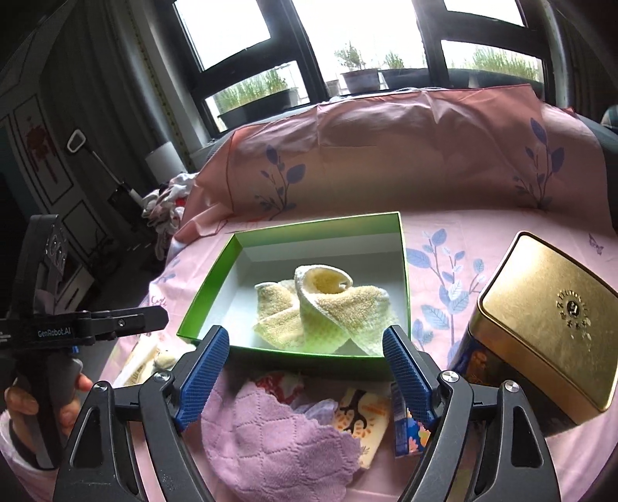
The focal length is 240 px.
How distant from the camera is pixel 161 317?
14.5cm

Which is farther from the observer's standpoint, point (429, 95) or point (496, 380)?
point (429, 95)

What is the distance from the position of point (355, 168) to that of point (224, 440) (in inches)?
19.12

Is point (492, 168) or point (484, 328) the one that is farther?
point (492, 168)

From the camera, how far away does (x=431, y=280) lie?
288mm

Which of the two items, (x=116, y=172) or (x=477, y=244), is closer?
(x=477, y=244)

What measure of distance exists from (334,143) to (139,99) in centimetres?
118.4

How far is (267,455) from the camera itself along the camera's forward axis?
142 mm

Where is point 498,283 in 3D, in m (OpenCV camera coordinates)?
(0.114, 0.011, 0.108)

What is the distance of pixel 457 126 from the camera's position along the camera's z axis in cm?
33.0

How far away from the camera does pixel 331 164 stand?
459 millimetres

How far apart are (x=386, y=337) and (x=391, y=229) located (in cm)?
23.6

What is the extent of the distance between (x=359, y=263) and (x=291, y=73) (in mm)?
1082

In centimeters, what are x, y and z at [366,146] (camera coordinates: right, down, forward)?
(11.7, -23.1, 41.6)

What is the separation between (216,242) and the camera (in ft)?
1.714

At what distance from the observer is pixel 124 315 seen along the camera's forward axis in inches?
4.75

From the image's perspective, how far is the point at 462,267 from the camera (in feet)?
0.923

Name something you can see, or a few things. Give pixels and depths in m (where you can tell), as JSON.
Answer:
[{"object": "crumpled yellow towel", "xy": [325, 308], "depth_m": 0.229}, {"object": "gold tin", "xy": [548, 320]}, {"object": "small blue carton", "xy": [406, 428], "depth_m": 0.147}, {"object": "purple quilted towel", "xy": [278, 436], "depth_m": 0.155}, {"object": "green box", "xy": [209, 304], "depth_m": 0.324}]
